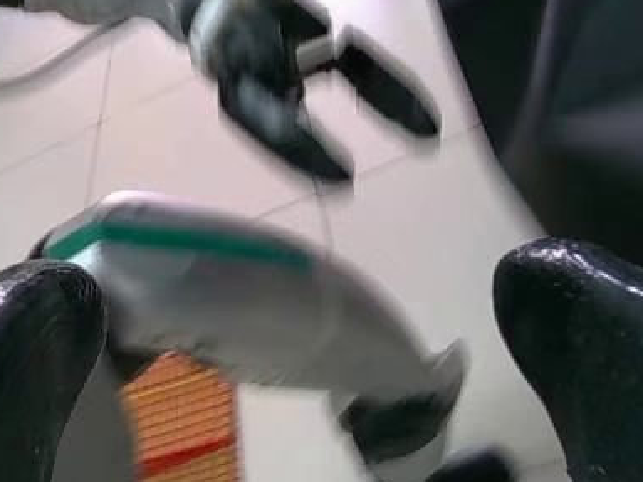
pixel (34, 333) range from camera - 7.5 cm.
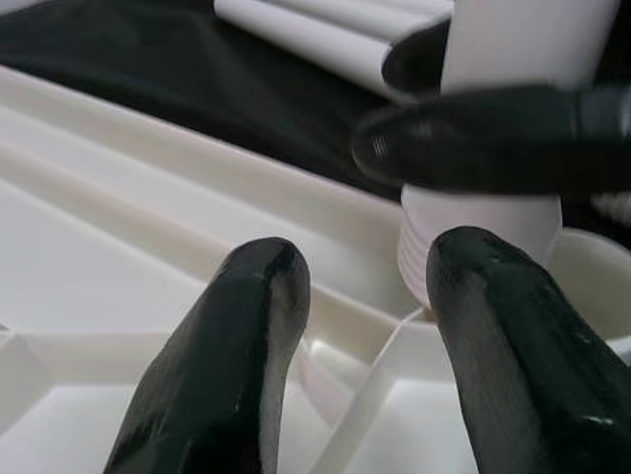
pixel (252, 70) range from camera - 34.7 cm.
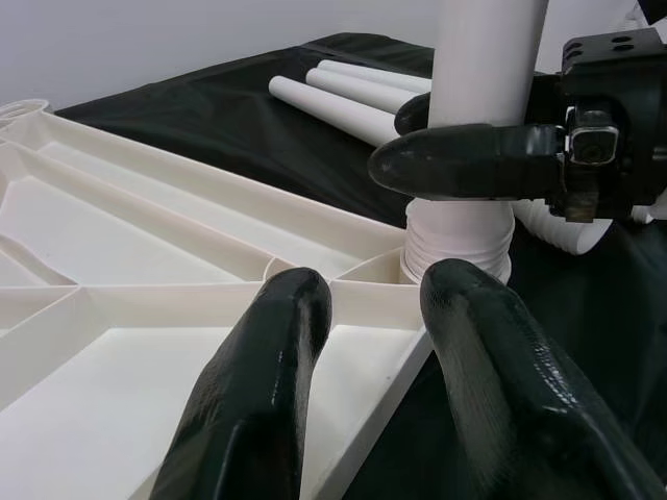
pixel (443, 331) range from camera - 8.6 cm.
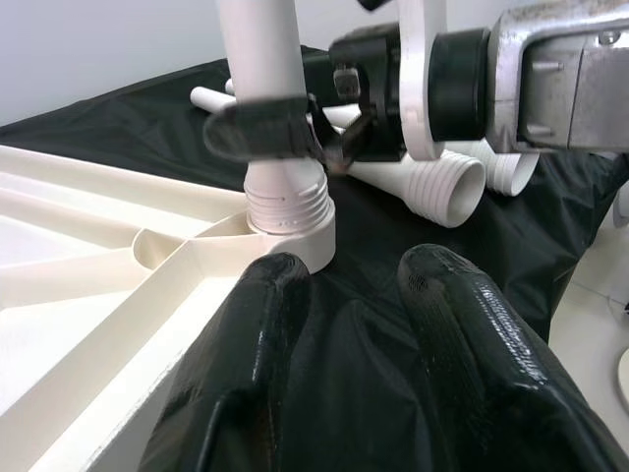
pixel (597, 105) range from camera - 13.3 cm.
